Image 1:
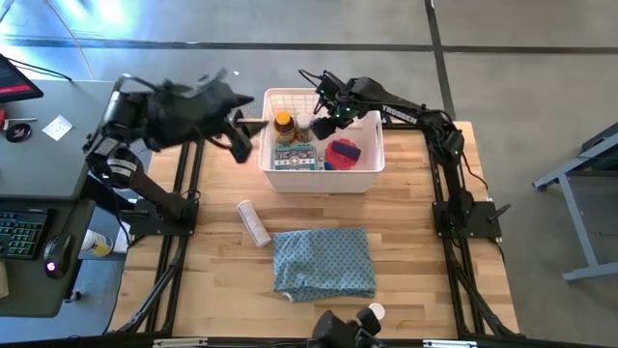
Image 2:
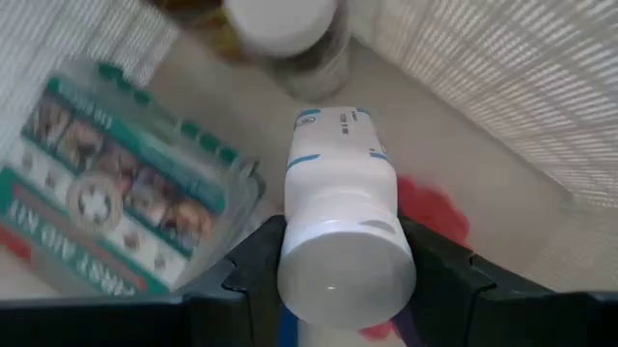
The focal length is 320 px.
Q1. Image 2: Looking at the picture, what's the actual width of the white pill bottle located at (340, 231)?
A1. 36 mm.

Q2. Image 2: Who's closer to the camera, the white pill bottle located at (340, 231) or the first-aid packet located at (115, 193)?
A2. The white pill bottle.

